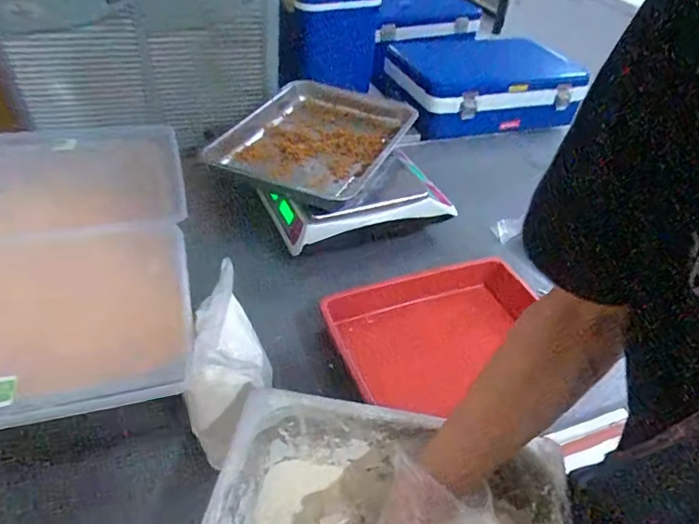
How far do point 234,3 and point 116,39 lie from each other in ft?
0.745

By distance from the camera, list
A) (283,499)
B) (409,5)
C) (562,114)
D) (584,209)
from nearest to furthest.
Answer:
(584,209) → (283,499) → (562,114) → (409,5)

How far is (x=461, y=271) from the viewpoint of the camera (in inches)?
34.06

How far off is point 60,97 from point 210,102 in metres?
0.311

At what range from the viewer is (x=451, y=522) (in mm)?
472

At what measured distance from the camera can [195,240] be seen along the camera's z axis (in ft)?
2.511

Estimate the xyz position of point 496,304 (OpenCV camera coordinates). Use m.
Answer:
(0.267, 0.077, 0.908)

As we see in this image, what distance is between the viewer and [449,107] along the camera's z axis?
126.5cm

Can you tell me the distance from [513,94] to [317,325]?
0.789 meters

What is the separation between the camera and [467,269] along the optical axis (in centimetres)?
86.8

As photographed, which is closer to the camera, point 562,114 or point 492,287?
point 492,287

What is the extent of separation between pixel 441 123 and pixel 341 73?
0.379 metres

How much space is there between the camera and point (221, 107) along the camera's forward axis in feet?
3.929

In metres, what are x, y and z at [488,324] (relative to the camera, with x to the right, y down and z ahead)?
(0.254, 0.114, 0.911)

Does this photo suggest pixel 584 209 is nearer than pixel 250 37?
Yes

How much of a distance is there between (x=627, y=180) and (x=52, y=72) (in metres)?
1.084

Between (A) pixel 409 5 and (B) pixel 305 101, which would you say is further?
(A) pixel 409 5

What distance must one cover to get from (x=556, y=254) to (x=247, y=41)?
912 millimetres

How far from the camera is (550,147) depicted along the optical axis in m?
1.369

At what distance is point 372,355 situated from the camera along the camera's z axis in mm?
845

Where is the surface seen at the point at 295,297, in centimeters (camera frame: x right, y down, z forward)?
(-9.8, 6.6, 92.1)

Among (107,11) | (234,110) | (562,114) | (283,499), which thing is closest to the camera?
(283,499)

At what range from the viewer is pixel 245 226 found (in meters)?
0.814
